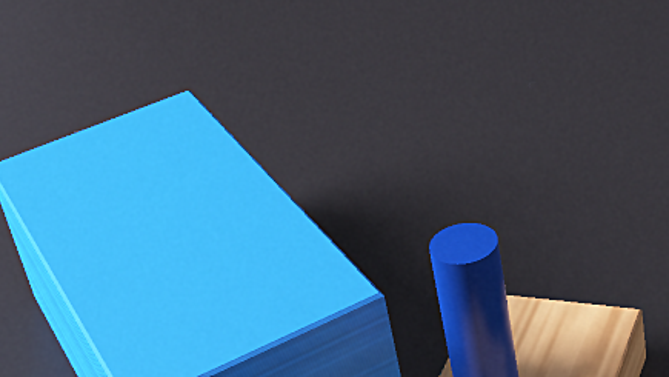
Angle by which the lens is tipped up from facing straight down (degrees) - 58°
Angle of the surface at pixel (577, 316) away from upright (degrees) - 90°
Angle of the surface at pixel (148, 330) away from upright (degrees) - 90°
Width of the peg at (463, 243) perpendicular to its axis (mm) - 15 mm
